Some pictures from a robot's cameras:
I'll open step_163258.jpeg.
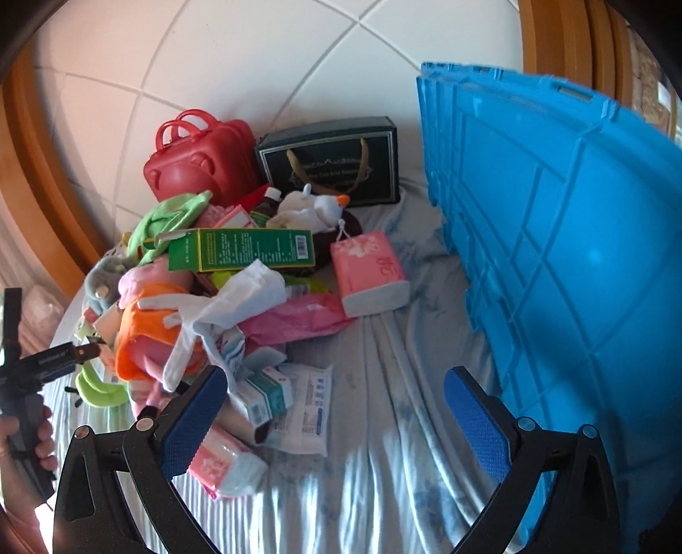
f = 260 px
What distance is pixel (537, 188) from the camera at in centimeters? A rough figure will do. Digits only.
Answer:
10
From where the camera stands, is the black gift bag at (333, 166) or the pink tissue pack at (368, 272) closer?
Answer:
pink tissue pack
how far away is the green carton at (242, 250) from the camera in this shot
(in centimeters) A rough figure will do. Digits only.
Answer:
30
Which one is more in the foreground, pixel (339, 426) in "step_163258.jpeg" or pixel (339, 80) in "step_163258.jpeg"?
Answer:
pixel (339, 426) in "step_163258.jpeg"
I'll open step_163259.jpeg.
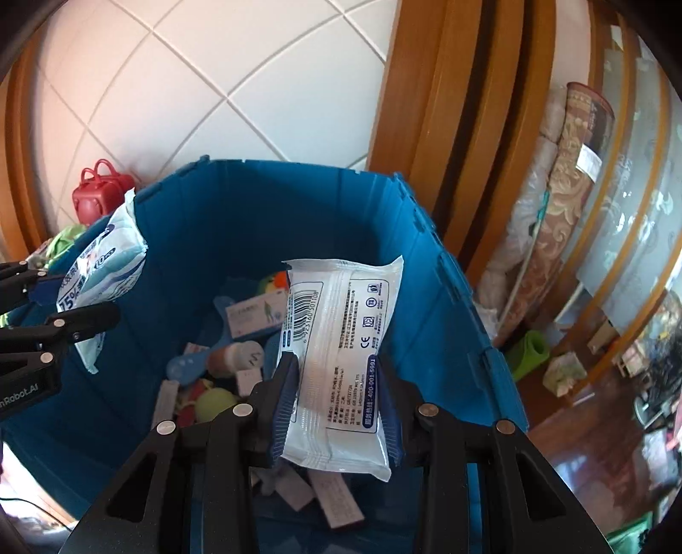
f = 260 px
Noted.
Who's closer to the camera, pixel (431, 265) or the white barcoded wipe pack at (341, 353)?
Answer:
white barcoded wipe pack at (341, 353)
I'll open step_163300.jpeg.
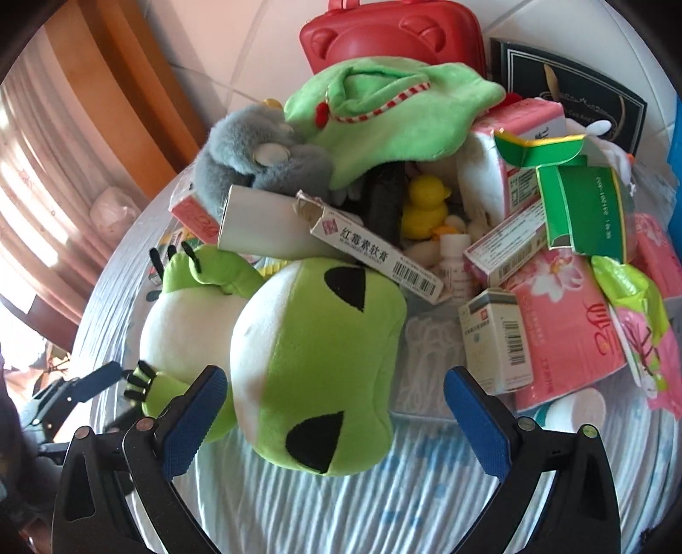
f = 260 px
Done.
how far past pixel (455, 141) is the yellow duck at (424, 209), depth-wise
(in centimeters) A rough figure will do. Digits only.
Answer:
5
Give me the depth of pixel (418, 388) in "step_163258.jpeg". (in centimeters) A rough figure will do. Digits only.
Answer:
27
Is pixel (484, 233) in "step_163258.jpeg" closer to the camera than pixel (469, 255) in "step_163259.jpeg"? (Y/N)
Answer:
Y
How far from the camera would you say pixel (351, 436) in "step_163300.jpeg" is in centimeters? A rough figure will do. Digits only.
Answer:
11
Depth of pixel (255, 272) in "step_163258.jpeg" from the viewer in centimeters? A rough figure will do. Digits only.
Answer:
26
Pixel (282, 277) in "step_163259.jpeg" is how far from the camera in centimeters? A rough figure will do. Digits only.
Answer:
49
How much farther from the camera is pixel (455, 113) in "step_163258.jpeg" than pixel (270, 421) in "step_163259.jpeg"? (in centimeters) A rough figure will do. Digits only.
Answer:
13
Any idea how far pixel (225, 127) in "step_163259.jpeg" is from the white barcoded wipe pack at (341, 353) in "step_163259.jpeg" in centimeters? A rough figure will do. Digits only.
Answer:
79
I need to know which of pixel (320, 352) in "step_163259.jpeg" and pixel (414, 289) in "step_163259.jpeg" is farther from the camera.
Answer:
pixel (414, 289) in "step_163259.jpeg"
